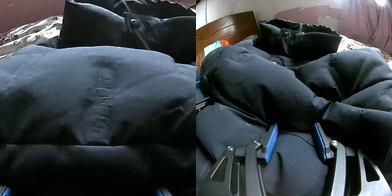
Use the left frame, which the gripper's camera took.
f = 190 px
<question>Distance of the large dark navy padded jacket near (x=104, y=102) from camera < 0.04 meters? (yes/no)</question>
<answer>no</answer>
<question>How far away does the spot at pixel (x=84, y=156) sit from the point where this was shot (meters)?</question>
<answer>Estimated at 0.090 meters.</answer>
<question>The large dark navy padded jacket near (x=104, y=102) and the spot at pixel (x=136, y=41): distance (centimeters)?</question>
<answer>roughly 15.5 centimeters</answer>
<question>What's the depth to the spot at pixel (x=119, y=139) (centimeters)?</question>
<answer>The spot at pixel (x=119, y=139) sits about 9.5 centimeters away.</answer>
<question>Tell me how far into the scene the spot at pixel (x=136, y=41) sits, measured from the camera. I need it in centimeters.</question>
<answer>About 23.1 centimeters.</answer>
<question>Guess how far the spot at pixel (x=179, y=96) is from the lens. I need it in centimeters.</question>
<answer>Around 10.1 centimeters.</answer>
